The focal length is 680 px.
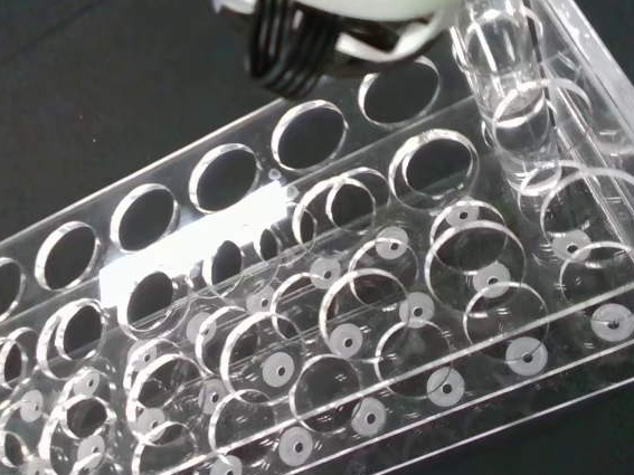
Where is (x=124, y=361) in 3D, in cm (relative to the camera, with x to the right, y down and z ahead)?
(-6.9, 4.5, 25.0)

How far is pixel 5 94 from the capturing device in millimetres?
351

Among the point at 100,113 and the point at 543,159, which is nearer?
the point at 543,159

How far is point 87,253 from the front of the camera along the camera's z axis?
11.03 inches

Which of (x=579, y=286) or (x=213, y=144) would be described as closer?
(x=579, y=286)

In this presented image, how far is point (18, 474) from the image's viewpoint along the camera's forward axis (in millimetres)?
248

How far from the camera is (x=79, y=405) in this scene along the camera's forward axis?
250 millimetres

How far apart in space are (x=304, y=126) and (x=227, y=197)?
40 mm

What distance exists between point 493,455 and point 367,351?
0.05 metres

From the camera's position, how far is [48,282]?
282mm

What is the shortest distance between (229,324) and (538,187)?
4.42 inches

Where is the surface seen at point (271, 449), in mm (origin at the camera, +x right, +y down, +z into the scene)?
(-14, 66, 213)

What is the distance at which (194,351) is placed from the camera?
9.41 inches

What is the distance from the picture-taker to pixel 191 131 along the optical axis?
0.941 ft

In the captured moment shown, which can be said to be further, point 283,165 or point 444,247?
point 283,165

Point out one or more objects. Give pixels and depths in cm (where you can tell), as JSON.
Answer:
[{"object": "rack", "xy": [336, 332], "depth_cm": 22.0}, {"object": "test tube", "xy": [516, 87]}]

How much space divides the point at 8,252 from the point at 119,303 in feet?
0.23

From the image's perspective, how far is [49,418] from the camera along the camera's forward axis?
0.829 ft
